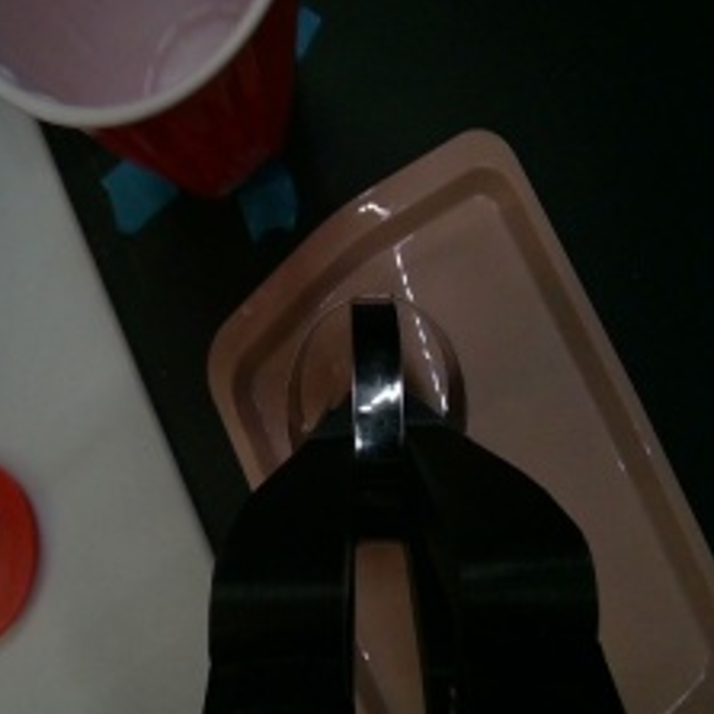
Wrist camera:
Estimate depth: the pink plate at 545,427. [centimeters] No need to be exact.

Its depth is about 22 centimeters.

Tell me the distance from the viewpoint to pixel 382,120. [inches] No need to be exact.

Pixel 382,120 sits about 9 inches away.

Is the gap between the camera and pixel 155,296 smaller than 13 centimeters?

No.

